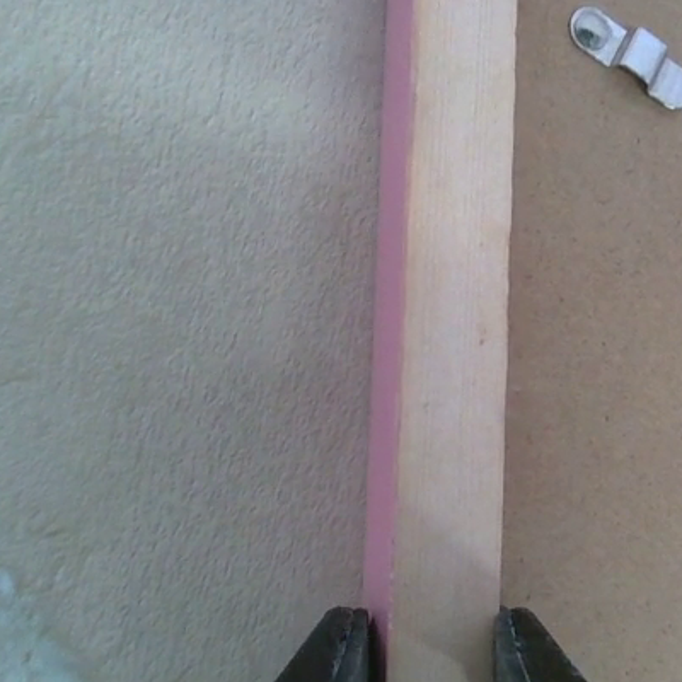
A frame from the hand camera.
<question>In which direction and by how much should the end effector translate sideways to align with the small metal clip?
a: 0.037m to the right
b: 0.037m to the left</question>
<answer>a</answer>
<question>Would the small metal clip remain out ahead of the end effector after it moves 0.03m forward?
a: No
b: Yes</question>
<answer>b</answer>
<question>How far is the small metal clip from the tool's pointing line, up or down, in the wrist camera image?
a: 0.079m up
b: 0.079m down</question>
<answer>a</answer>
